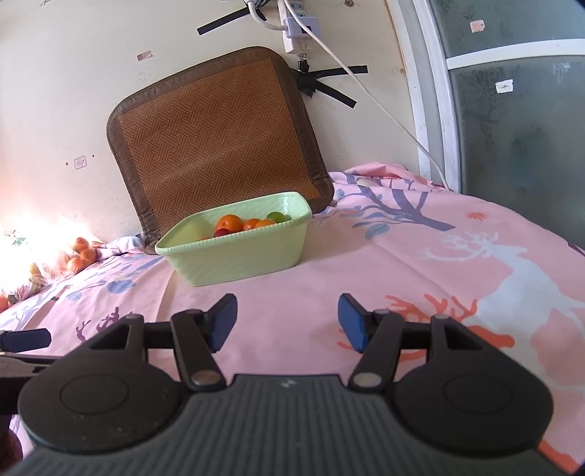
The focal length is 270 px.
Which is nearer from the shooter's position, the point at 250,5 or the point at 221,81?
the point at 250,5

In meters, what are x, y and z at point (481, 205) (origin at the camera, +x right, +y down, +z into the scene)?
(0.286, -0.045, 0.324)

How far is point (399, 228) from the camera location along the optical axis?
31.6cm

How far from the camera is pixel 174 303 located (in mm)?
256

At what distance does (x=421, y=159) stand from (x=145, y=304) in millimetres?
621

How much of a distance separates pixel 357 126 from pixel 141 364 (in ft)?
1.90

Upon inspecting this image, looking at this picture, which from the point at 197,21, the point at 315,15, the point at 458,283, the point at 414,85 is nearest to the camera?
the point at 458,283

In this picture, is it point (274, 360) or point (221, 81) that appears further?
point (221, 81)

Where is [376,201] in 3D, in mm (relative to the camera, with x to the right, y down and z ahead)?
(147, -56, 432)

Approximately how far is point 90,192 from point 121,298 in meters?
0.34

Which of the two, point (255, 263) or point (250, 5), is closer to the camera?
point (255, 263)

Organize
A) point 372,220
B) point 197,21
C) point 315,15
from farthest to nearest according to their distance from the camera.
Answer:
1. point 315,15
2. point 197,21
3. point 372,220

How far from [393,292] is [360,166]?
1.292 feet

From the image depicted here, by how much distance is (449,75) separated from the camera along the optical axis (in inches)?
15.77

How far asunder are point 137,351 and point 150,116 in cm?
51.3

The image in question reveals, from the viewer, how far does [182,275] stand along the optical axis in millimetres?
280

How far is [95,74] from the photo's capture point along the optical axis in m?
0.40

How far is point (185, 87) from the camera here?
0.44 metres

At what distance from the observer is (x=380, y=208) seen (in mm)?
400

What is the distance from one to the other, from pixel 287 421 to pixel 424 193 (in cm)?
42.4

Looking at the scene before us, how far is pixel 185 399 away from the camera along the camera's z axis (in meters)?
0.05

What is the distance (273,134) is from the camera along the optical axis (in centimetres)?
49.1

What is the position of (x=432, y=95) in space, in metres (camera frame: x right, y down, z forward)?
(0.324, -0.311, 0.487)
